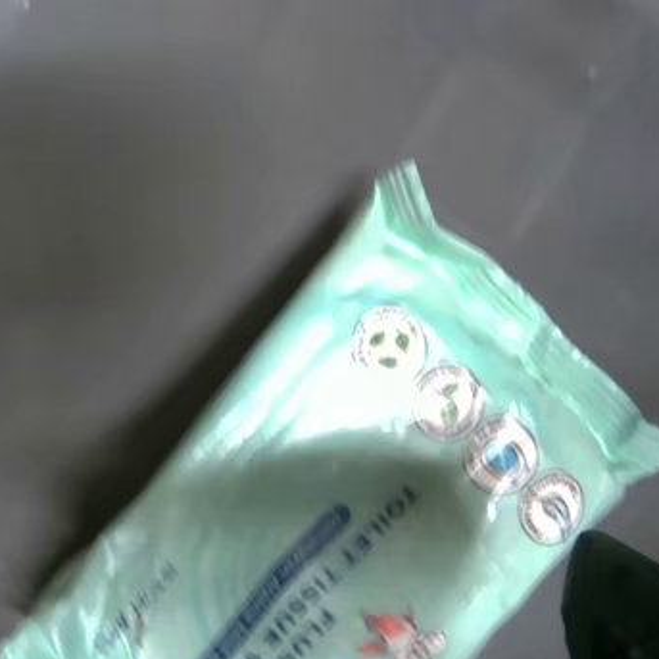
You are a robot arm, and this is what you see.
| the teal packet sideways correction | right 0.033 m |
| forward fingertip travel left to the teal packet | 0.037 m |
